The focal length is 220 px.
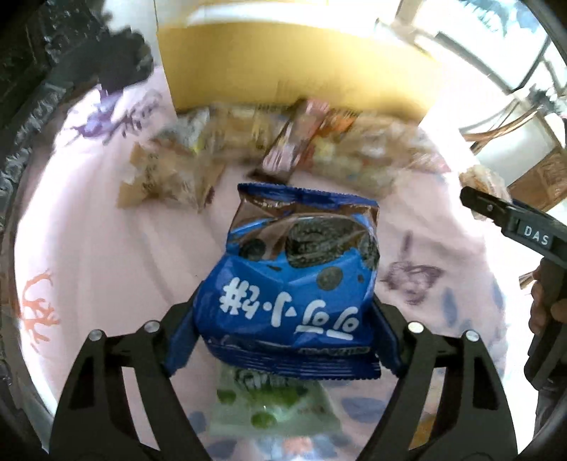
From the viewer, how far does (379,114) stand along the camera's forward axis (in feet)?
0.713

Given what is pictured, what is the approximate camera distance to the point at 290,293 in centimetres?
8.1

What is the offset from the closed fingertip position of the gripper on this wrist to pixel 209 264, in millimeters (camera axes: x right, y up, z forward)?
(-53, 7, 20)

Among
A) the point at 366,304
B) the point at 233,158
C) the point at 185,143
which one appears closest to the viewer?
the point at 366,304

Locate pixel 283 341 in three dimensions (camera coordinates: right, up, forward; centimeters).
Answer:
(0.0, -4.3, 7.4)

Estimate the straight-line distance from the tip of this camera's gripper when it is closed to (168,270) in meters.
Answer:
0.087

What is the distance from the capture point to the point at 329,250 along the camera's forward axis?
3.49 inches

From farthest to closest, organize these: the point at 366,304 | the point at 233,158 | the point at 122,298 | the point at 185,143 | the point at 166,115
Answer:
1. the point at 166,115
2. the point at 233,158
3. the point at 185,143
4. the point at 122,298
5. the point at 366,304

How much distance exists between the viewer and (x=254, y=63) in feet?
0.525

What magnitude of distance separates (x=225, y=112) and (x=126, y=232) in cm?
14.2

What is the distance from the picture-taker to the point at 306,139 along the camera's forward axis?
6.75 inches

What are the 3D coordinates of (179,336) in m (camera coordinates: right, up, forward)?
(-0.039, -0.042, 0.068)

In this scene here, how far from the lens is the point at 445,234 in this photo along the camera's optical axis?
184mm

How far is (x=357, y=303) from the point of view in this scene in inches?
3.18

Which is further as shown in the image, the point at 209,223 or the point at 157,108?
the point at 157,108

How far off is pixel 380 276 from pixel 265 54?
218 millimetres

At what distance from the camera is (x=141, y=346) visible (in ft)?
0.186

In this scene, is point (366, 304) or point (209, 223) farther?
point (209, 223)

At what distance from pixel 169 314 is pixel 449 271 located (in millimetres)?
233

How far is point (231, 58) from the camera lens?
0.152 metres

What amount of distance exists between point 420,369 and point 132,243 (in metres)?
0.198

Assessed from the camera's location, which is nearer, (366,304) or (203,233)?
(366,304)

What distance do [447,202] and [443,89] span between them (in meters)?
0.142

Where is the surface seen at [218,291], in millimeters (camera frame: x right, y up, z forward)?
(-27, -27, 85)

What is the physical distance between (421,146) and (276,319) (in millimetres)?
235

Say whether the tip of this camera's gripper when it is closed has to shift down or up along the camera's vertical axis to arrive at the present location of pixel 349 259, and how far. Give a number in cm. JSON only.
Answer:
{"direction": "up", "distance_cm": 2.1}

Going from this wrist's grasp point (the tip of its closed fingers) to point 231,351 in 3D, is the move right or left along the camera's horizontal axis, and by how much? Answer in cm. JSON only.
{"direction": "left", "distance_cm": 2.2}
